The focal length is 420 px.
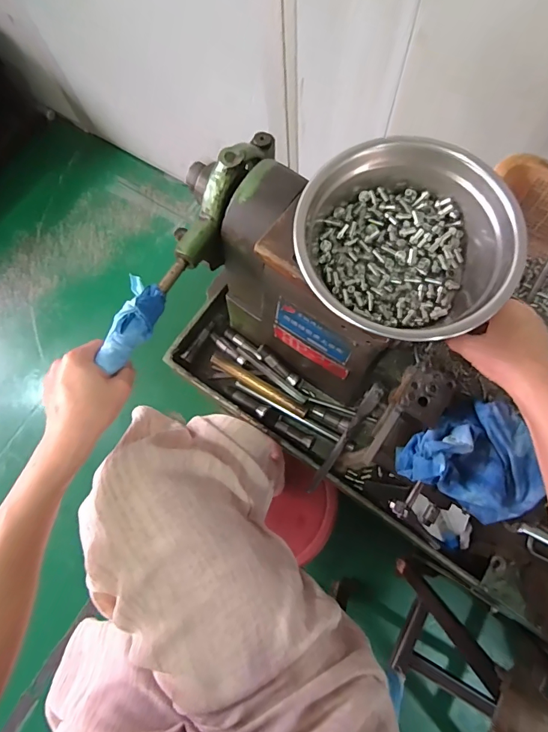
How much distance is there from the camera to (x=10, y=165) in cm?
171.1

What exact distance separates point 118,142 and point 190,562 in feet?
5.704

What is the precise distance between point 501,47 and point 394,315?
1.671 feet

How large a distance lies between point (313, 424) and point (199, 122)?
1.380 m

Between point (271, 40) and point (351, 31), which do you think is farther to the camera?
point (271, 40)

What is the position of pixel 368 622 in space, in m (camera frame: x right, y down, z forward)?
(0.268, 0.722, 1.209)

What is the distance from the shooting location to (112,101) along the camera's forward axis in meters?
1.500

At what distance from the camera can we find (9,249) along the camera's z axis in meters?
1.565

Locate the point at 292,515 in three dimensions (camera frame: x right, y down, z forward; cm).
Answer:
(4.0, 31.1, 89.3)

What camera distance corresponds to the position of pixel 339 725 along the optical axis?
0.362 meters

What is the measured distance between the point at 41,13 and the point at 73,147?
47.9 centimetres

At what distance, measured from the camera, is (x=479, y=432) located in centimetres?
37.5

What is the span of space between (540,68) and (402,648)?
1141 millimetres

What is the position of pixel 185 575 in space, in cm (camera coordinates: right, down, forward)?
(-7.6, 18.1, 37.3)

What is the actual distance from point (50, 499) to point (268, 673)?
232 mm

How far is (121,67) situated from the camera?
139.3cm

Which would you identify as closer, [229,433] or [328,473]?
[229,433]

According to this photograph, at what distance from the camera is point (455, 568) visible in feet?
1.789

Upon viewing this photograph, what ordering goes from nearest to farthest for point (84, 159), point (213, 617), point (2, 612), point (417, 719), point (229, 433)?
point (2, 612)
point (213, 617)
point (229, 433)
point (417, 719)
point (84, 159)

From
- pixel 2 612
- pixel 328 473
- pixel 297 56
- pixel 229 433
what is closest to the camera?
pixel 2 612

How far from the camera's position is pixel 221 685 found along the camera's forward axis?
14.18 inches

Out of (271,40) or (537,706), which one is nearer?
(537,706)

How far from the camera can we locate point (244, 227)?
418mm
